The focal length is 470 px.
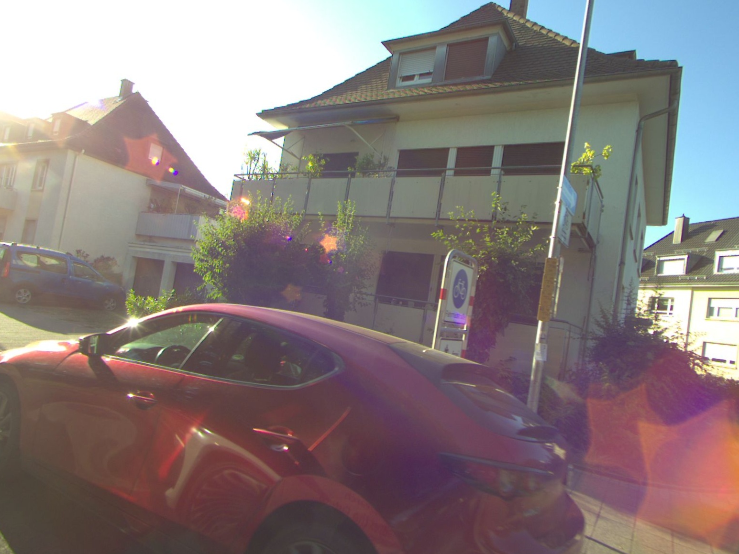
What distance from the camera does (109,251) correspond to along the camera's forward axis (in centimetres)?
2556

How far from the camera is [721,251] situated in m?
34.7

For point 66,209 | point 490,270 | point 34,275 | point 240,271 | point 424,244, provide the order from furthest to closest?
point 66,209, point 34,275, point 424,244, point 240,271, point 490,270

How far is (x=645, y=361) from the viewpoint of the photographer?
683cm

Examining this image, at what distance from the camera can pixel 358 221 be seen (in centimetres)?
1104

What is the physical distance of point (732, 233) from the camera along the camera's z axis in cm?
3776

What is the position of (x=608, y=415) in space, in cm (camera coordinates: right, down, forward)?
(341, 191, 668)

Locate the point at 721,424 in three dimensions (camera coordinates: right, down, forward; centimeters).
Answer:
(605, 245, 802)

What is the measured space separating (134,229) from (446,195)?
22408 mm

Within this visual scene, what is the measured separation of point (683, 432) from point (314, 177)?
9178 mm

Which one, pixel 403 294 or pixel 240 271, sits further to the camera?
pixel 403 294

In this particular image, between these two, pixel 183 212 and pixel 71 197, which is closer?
pixel 71 197

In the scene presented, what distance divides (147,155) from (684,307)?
128ft

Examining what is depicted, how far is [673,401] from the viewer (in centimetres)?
666

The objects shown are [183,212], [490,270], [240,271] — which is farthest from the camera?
[183,212]

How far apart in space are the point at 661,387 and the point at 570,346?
2385 mm

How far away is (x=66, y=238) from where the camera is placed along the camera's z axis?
23.7m

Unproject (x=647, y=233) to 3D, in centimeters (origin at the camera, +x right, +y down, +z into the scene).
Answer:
(1129, -169, 1917)

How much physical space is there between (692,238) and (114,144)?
44653mm

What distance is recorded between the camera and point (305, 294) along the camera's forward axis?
37.8 ft

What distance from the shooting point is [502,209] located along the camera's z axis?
9.18 metres

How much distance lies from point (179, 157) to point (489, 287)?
2726cm

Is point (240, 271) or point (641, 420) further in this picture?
point (240, 271)
